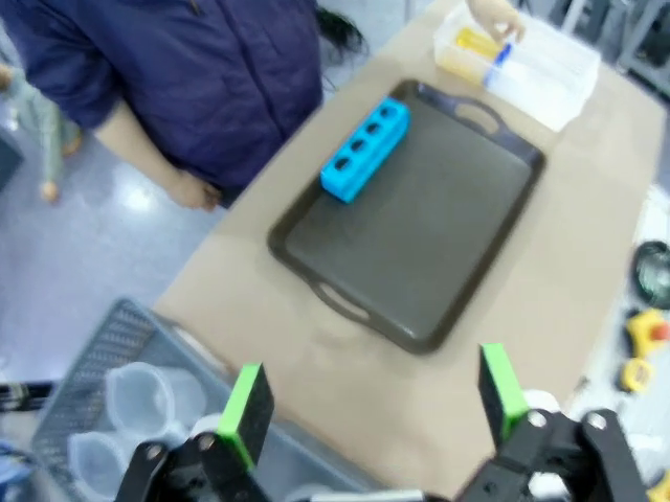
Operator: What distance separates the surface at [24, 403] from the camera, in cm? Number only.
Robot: 76.3
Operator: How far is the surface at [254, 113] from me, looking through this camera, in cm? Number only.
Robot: 60.6
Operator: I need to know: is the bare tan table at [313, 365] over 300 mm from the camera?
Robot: Yes
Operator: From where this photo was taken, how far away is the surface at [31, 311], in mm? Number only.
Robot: 1544
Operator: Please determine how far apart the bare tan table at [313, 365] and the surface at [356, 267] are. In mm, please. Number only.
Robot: 149
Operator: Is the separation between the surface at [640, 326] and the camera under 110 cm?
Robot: Yes
